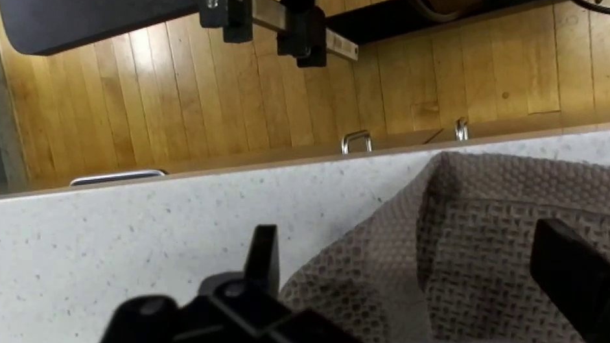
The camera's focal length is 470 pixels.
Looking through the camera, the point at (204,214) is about 0.233 metres away.
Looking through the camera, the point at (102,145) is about 1.360 metres away.
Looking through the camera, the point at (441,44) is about 0.988 metres away.
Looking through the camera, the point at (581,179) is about 0.167 metres away.
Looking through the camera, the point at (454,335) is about 0.188 metres away.
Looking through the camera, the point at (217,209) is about 0.230 metres away.
